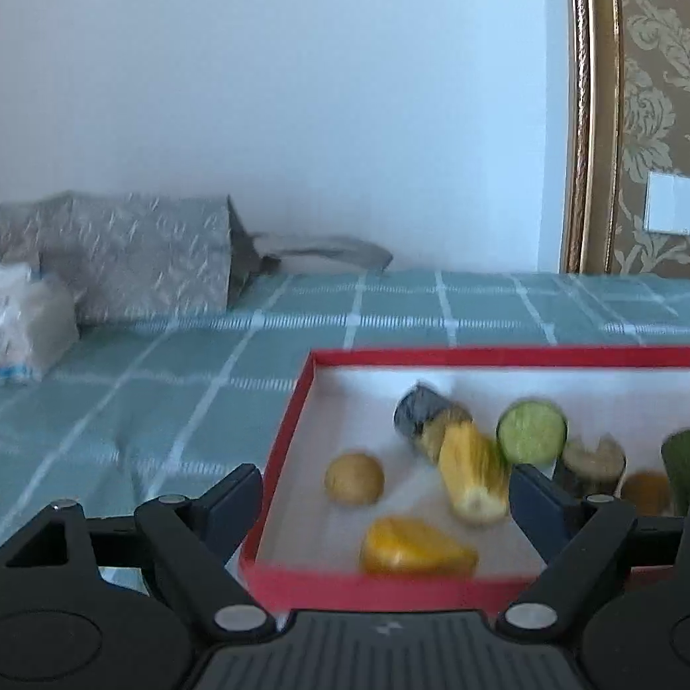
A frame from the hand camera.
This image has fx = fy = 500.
Input: To narrow the gap between the small yellowish round fruit at x=354, y=477 and the cut cucumber at x=532, y=431 by nudging only the cut cucumber at x=532, y=431, which side of the cut cucumber at x=532, y=431 do you touch, left or right, in the camera's view?
Output: right
Input: To move the cut cucumber at x=532, y=431 off the picture by the shortest route, should it be slid left or right?
Output: right
